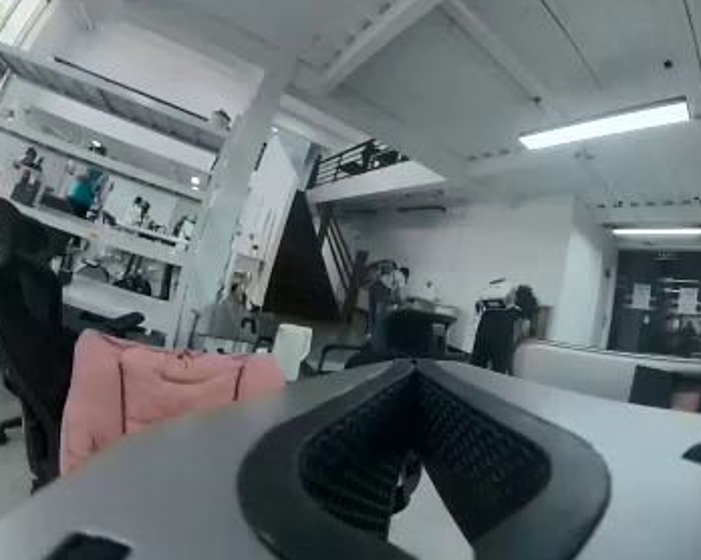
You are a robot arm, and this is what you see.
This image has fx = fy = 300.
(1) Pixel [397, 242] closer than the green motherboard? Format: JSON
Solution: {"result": null}
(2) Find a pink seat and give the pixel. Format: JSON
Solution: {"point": [158, 387]}
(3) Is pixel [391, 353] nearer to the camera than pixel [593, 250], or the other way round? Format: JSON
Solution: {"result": "pixel [391, 353]"}
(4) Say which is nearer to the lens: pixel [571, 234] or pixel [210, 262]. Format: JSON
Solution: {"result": "pixel [210, 262]"}
